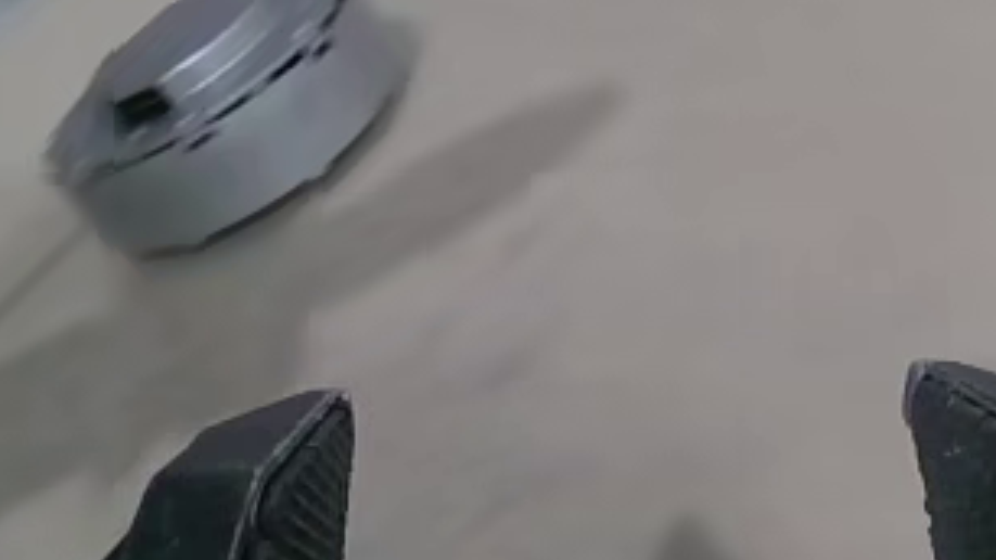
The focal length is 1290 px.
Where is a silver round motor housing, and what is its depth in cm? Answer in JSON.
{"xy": [229, 102], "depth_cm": 30.1}
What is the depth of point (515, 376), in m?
0.21
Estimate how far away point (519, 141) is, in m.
0.28
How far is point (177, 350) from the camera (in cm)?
28.4
